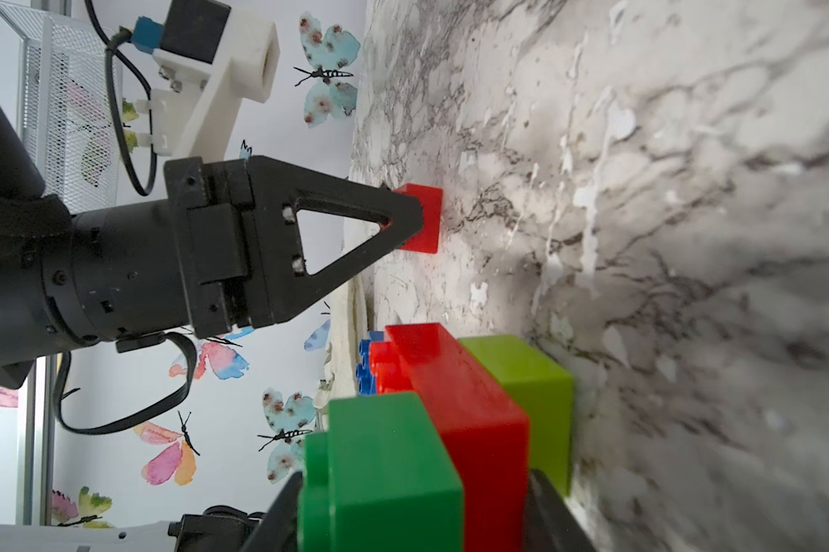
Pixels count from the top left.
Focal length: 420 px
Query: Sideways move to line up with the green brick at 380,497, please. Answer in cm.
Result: 0.4 cm to the left.
